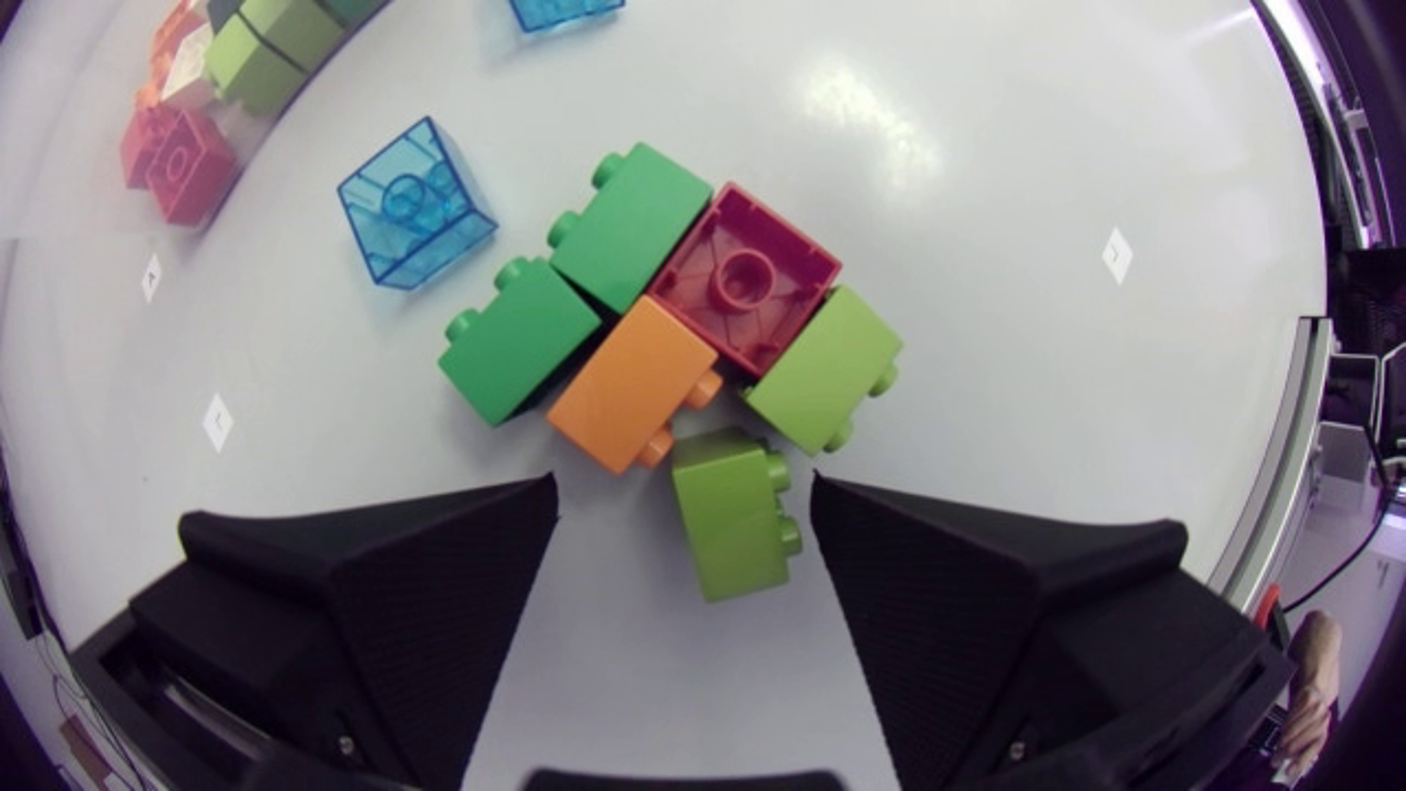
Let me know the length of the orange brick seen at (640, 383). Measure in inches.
about 1.3 in
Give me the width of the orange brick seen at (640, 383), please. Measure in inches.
about 0.7 in
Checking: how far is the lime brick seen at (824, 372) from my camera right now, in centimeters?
about 9.8 cm
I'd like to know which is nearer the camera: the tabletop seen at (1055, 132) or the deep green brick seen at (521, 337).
the deep green brick
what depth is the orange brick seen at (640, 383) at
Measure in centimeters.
about 9.6 cm
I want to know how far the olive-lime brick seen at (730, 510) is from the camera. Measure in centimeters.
about 9.8 cm
